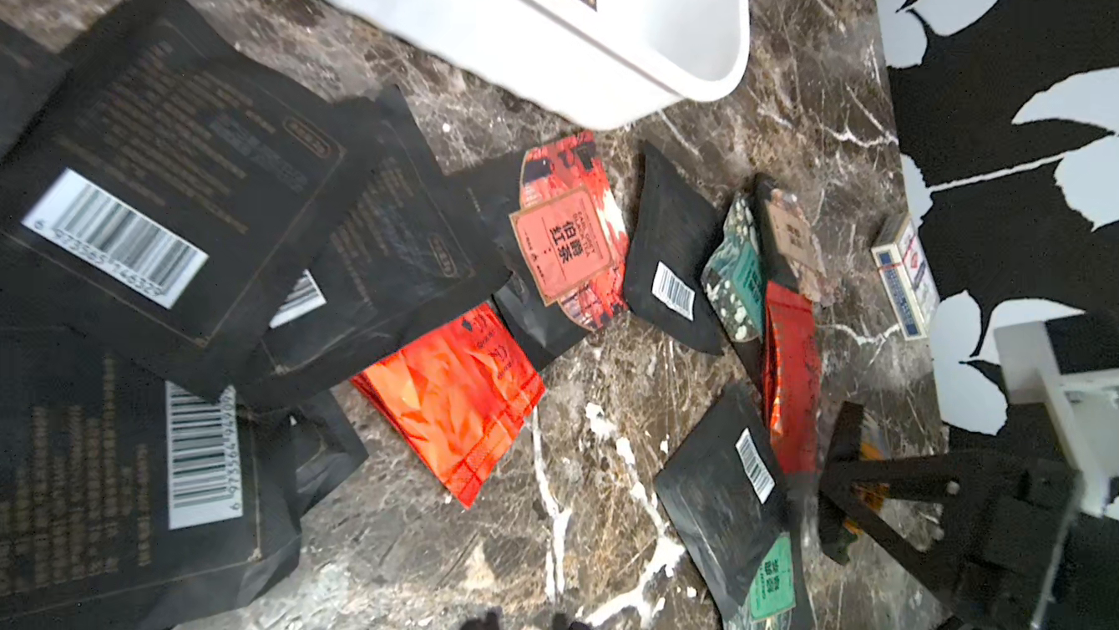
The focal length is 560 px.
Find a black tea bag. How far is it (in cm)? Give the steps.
Location: (158, 211)
Edge pixels: (78, 329), (252, 61)
Span in the image = √((252 − 78)² + (329 − 61)²) = 320 px
Real span ≈ 8.5 cm
Distance = focal length × real span / span in the image = 560 × 8.5 / 320 = 14.9 cm
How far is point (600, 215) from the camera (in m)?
0.26
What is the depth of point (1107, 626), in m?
0.20
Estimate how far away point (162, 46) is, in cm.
15.3
